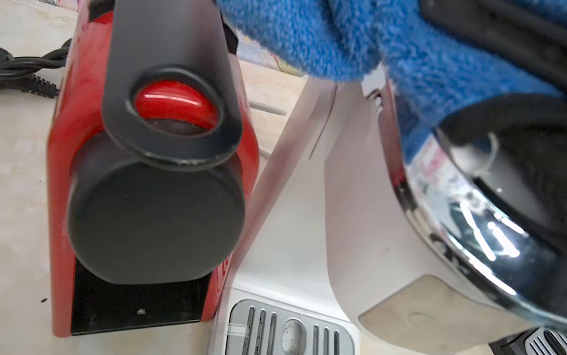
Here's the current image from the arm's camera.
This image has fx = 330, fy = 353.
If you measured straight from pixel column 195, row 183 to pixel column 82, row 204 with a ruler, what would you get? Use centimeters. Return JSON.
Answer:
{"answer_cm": 3.5}
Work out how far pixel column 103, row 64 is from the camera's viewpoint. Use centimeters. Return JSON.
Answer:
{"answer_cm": 11.6}
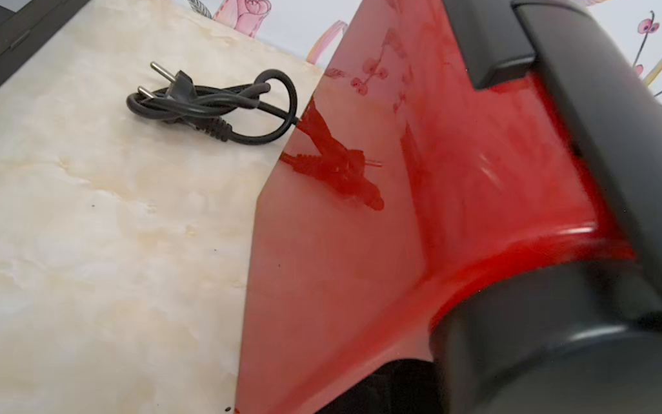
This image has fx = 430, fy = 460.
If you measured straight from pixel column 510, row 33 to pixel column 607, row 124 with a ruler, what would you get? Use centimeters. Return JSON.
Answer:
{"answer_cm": 4.2}
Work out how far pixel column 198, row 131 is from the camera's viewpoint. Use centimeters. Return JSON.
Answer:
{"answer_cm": 34.9}
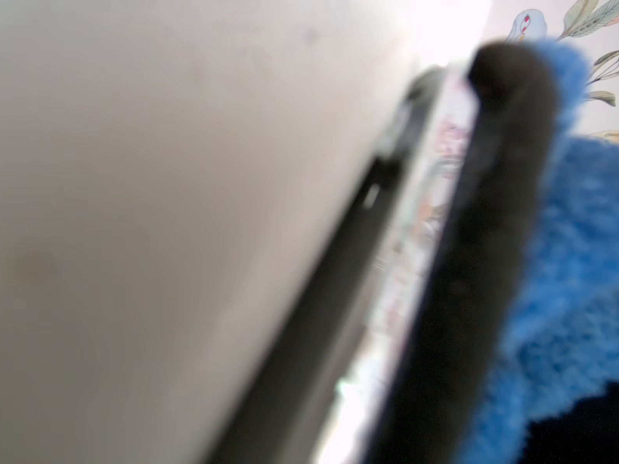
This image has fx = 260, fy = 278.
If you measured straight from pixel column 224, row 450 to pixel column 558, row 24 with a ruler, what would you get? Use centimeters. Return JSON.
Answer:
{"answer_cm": 57.8}
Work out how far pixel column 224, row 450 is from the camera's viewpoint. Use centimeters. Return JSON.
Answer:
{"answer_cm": 7.3}
